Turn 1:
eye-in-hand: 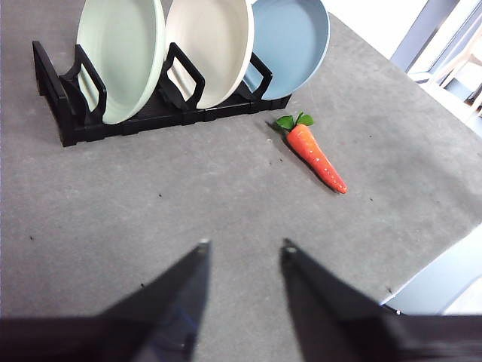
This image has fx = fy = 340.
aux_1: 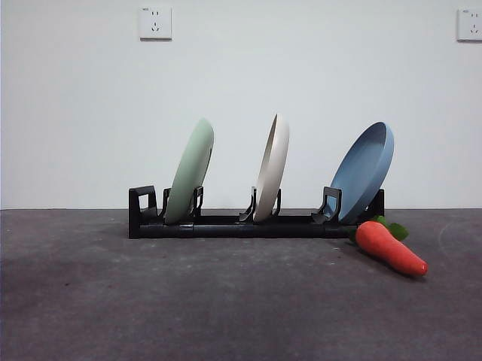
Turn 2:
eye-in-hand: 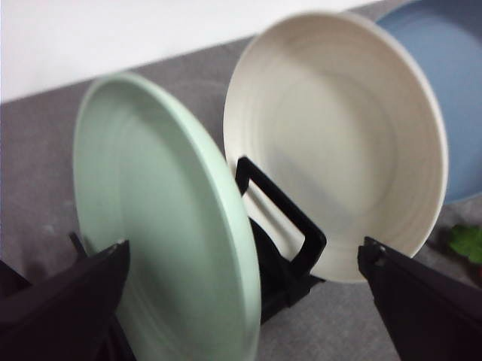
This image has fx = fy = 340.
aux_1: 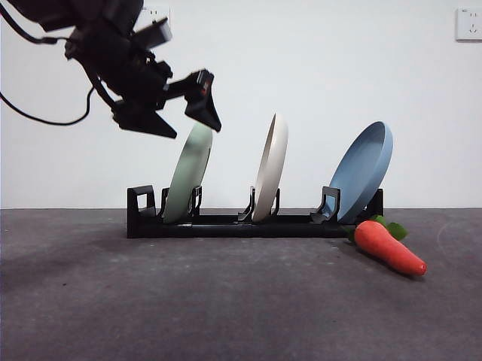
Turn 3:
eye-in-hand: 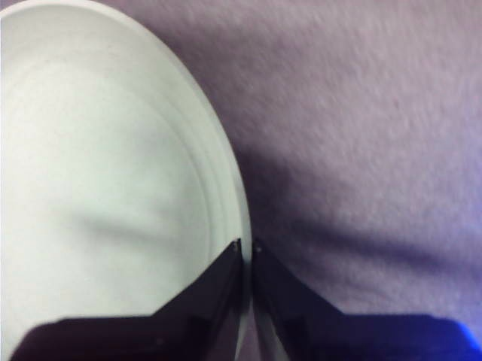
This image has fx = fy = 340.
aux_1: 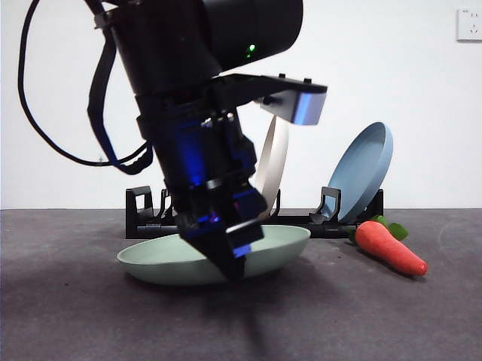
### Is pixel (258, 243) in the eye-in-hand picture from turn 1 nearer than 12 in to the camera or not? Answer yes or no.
No.

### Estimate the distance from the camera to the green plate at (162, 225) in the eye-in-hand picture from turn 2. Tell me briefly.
It's roughly 8.2 in from the lens.

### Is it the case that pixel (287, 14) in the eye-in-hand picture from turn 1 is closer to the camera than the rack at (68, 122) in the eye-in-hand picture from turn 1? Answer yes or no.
No.

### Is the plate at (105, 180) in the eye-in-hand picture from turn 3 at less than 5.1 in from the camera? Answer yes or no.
No.

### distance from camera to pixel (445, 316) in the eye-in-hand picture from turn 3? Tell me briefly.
Roughly 5.3 in.

